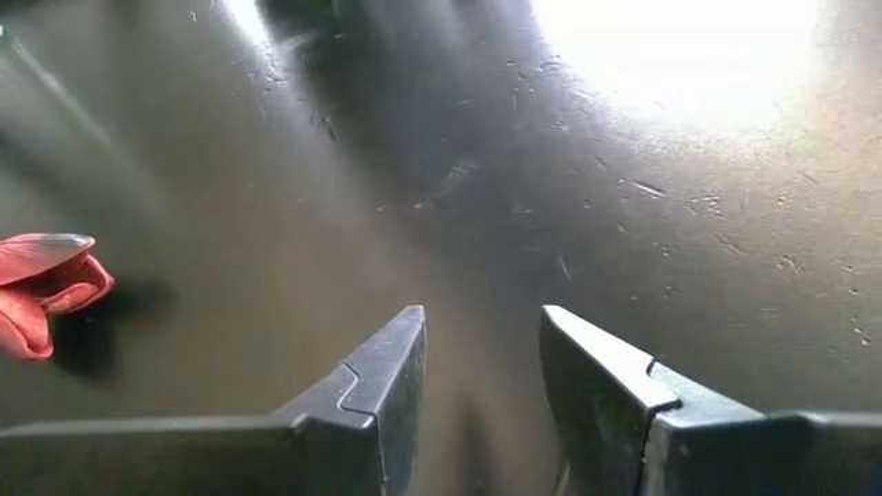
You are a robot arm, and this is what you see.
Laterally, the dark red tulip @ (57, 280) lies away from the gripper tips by 16 centimetres to the left.
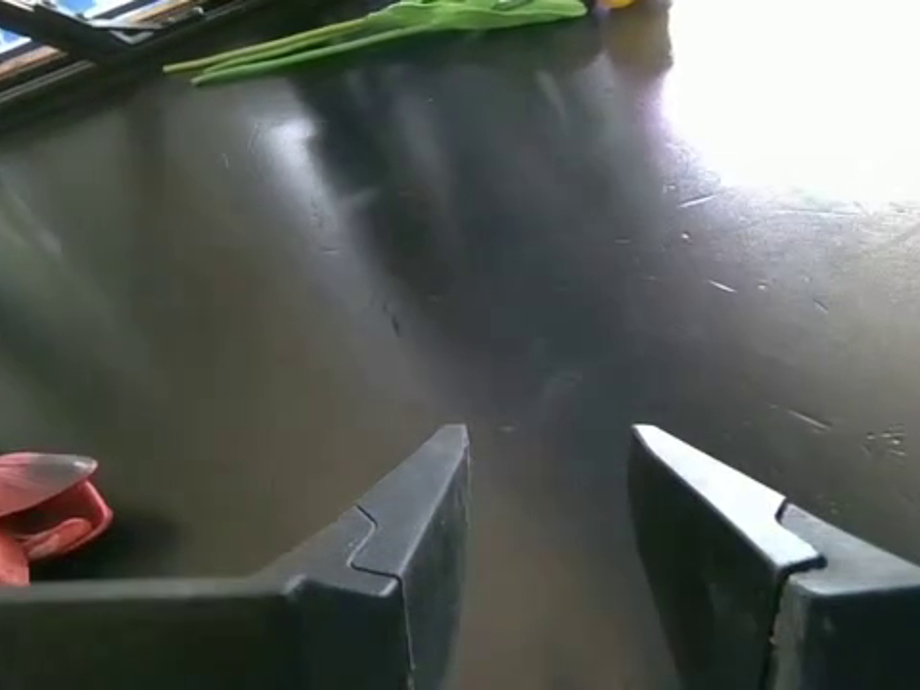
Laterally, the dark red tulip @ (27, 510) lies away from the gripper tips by 15 centimetres to the left.
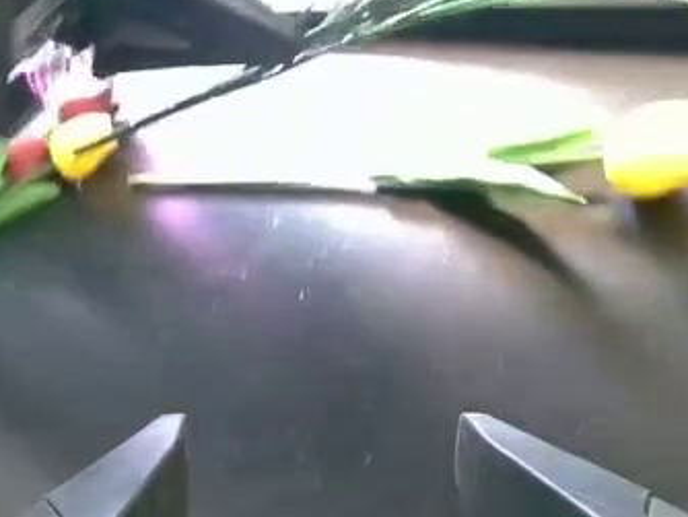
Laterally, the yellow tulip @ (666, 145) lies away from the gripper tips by 13 centimetres to the right.
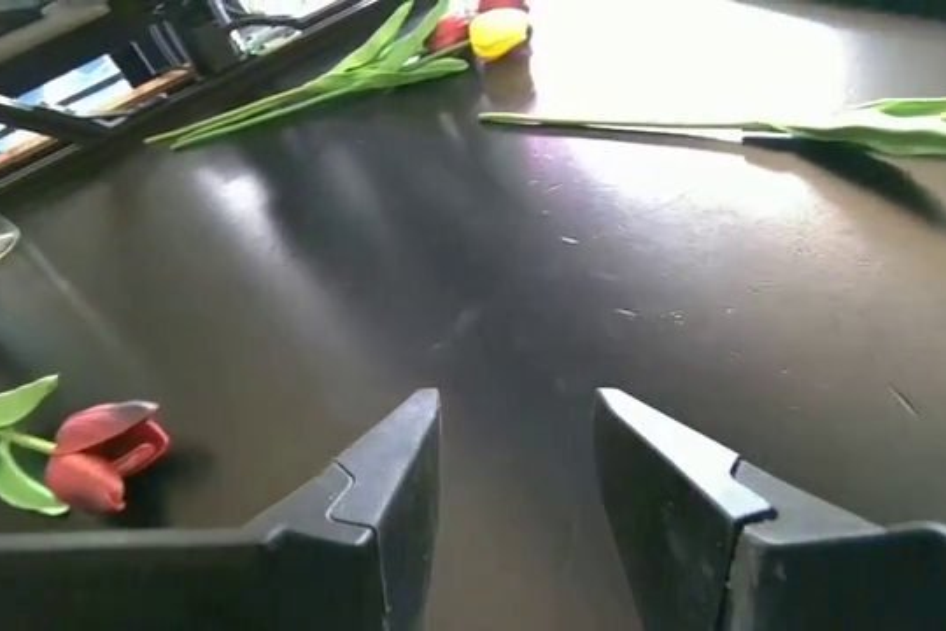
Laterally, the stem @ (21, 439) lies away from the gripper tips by 23 centimetres to the left.
